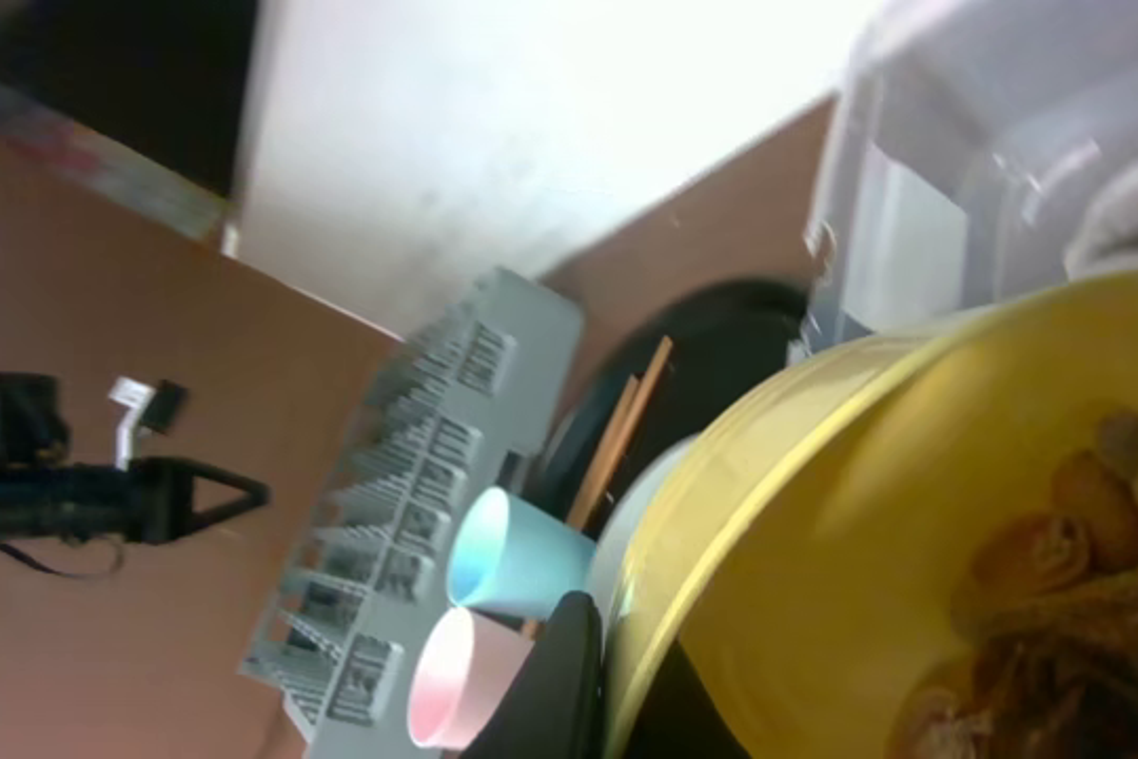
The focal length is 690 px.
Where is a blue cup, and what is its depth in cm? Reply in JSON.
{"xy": [521, 557], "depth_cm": 40.8}
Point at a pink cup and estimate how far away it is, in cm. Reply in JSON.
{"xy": [475, 652], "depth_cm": 37.6}
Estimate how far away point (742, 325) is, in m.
0.45
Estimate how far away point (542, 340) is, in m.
0.67
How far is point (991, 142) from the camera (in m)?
0.31
